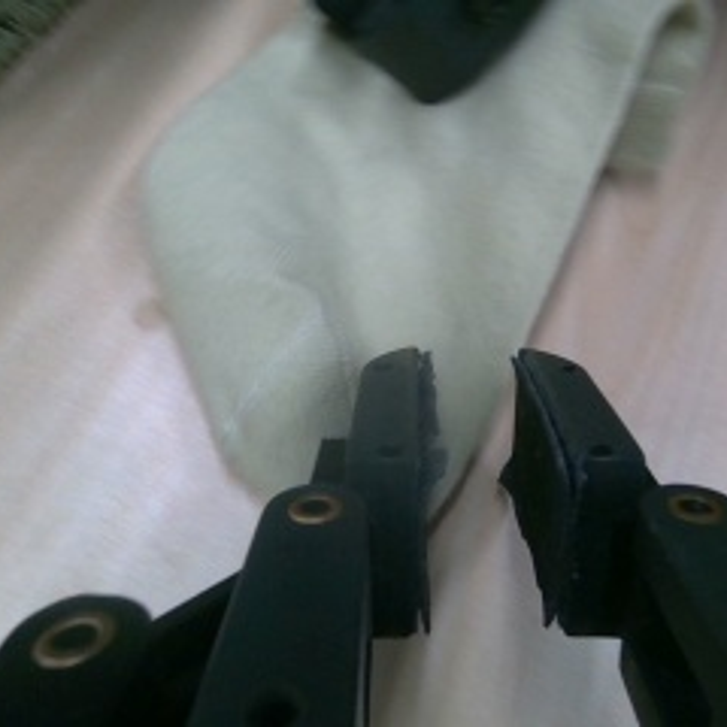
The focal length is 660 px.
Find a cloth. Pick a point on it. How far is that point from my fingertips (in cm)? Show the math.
Where the fingertips would meet: at (462, 407), depth ≈ 11.4 cm
Cloth: at (365, 213), depth ≈ 11.5 cm
Ahead = object depth - fingertip depth = 11.5 - 11.4 = 0.1 cm
Right of the fingertips ≈ -1.7 cm
Down from the fingertips ≈ -3.4 cm
Distance = √(ahead² + right² + down²) = √(0.1² + (-1.7)² + (-3.4)²) = 3.8 cm
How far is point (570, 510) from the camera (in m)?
0.072
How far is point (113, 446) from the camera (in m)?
0.104
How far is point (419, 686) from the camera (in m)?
0.098
